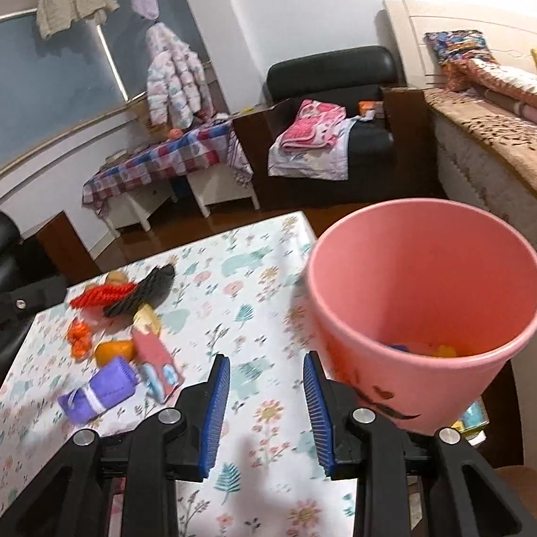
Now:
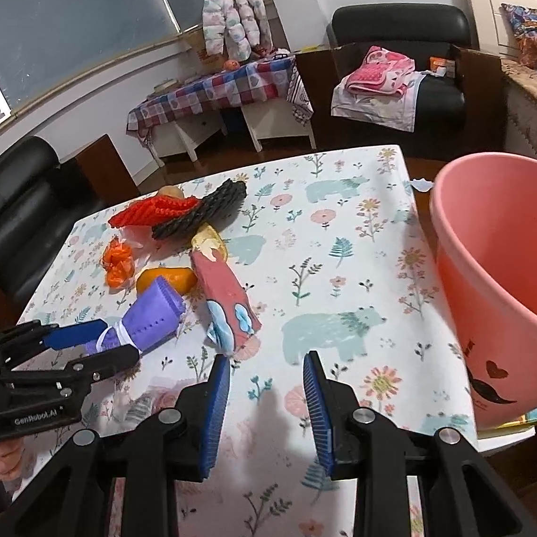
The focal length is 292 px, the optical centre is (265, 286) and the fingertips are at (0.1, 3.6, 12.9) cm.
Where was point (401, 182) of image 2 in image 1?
[298, 248]
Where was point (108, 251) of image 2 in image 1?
[71, 329]
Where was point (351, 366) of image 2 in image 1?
[247, 402]
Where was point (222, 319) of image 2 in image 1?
[154, 377]
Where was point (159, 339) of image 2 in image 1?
[120, 400]
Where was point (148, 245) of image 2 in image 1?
[102, 322]
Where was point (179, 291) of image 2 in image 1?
[128, 359]
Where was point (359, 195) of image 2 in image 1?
[263, 265]
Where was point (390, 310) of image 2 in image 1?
[277, 357]
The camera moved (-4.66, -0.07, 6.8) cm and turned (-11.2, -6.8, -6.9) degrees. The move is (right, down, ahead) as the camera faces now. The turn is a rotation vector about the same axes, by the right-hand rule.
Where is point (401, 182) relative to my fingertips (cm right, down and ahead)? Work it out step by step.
Match in image 1: (298, 248)
Lens distortion: too large to triangulate
Estimated depth ≈ 25.0 cm
Right of the camera ≈ 13.2 cm
Down from the camera ≈ -10.1 cm
From the fingertips = (right, down, depth) − fingertips = (13.2, -10.1, 25.0) − (0.1, 3.6, 12.9) = (13.1, -13.7, 12.1) cm
Between the fingers? no
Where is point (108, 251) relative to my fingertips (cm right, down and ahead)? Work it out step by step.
Match in image 1: (71, 329)
Lens distortion: too large to triangulate
Estimated depth ≈ 25.5 cm
Right of the camera ≈ -15.3 cm
Down from the camera ≈ -3.5 cm
From the fingertips = (right, down, depth) − fingertips = (-15.3, -3.5, 25.5) − (0.1, 3.6, 12.9) = (-15.4, -7.1, 12.6) cm
Between the fingers? no
